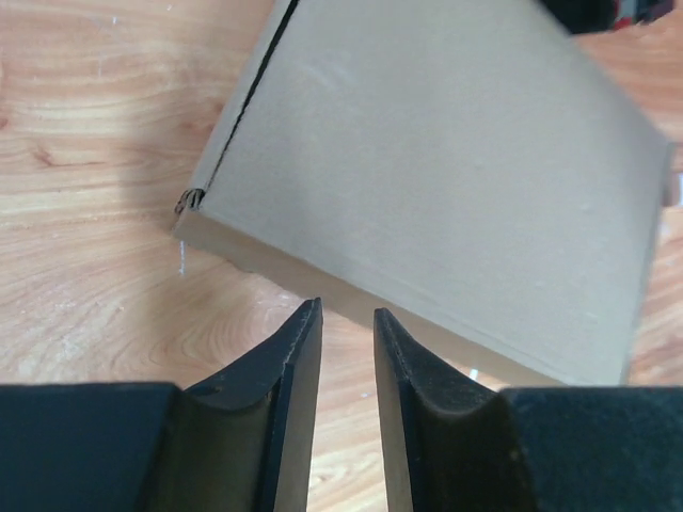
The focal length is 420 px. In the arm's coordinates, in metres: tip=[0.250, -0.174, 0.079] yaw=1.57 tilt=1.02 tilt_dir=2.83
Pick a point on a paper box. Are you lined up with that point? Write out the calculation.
Paper box: at (448, 161)
Going straight down, the gripper lands at: (283, 303)
Gap right in the picture ≈ 0.055 m
Gap up in the picture ≈ 0.067 m
Picture right, in the arm's axes = (cos(yaw), sin(yaw)) = (cos(1.57), sin(1.57)) = (0.001, 1.000)
Picture up, in the arm's axes = (-sin(yaw), cos(yaw)) = (-1.000, 0.001)
Move = gap right × picture right + gap up × picture up = 0.055 × (0.001, 1.000) + 0.067 × (-1.000, 0.001) = (-0.067, 0.055) m
Goal = tip + move = (0.250, -0.174) + (-0.067, 0.055) = (0.183, -0.119) m
Length of the move = √((-0.067)² + 0.055²) = 0.087 m
Lined up (within 0.02 m)? 0.087 ≥ 0.02, so no
